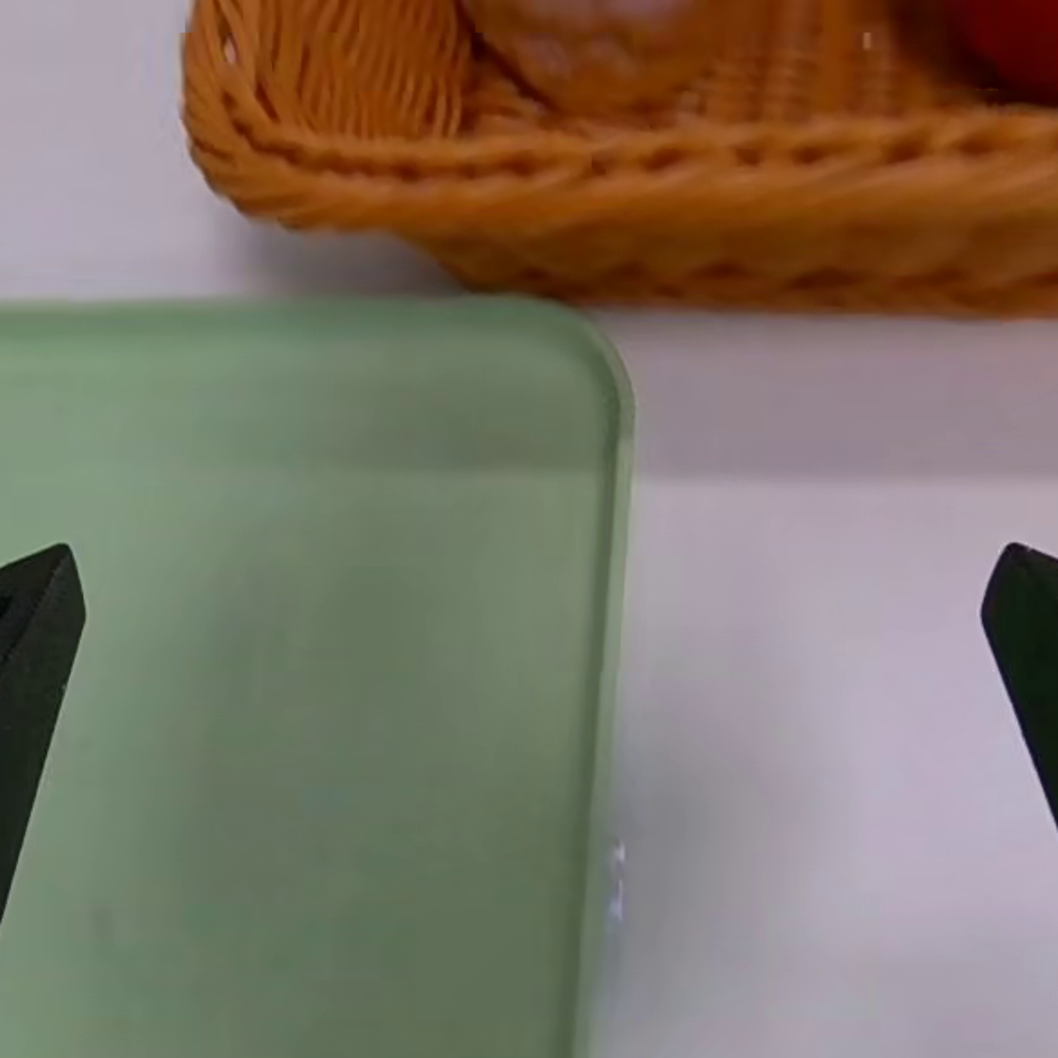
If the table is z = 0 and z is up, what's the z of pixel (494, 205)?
80 millimetres.
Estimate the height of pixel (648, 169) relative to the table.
81 millimetres.
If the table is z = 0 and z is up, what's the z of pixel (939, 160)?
87 millimetres.
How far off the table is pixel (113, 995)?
0 millimetres.
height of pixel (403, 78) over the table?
43 millimetres.
